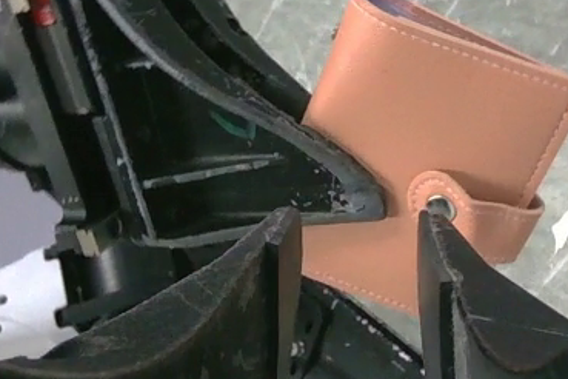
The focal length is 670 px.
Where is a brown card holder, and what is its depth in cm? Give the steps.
Location: (442, 107)
Opposite edges: (305, 118), (543, 209)
Span in the image = sqrt((543 - 305)^2 + (209 - 118)^2) = 255 px
True span: about 8.3 cm
Distance = focal length * true span / span in the image = 670 * 8.3 / 255 = 21.8 cm
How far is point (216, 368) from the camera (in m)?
0.078
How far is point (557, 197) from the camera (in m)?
0.378
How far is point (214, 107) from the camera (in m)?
0.217
